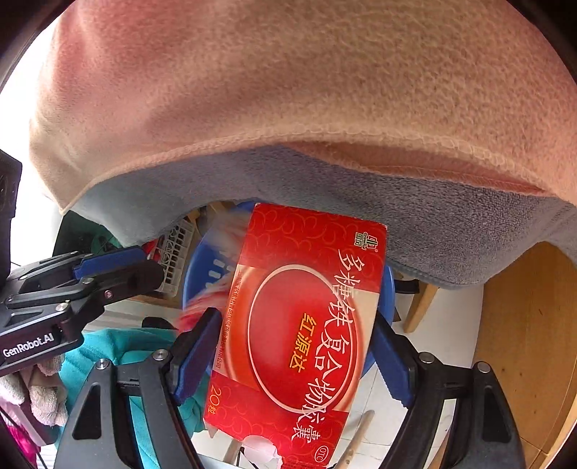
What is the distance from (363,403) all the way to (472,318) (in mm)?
402

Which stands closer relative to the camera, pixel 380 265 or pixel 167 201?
pixel 380 265

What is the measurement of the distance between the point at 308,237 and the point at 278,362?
0.209 feet

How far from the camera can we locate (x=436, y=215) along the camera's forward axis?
0.105 m

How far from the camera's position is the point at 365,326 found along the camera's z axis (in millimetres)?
93

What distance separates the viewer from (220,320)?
0.111 meters

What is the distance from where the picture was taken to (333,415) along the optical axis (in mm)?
82

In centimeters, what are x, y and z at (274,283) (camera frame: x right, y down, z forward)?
(-0.7, 1.7, 10.9)

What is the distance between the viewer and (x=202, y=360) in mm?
85

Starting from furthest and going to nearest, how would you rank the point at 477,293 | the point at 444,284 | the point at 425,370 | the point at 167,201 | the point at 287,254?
the point at 477,293 > the point at 167,201 > the point at 444,284 > the point at 287,254 > the point at 425,370

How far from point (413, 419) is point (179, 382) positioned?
0.079 m

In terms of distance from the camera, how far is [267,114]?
2.45 inches

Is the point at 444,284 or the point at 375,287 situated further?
the point at 444,284

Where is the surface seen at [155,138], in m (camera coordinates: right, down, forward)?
(-0.065, -0.054, 0.083)

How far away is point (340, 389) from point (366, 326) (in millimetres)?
32

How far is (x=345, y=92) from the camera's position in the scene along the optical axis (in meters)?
0.047

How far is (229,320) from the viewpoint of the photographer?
4.20 inches

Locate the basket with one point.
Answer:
(202, 274)

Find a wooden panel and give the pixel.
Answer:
(523, 343)
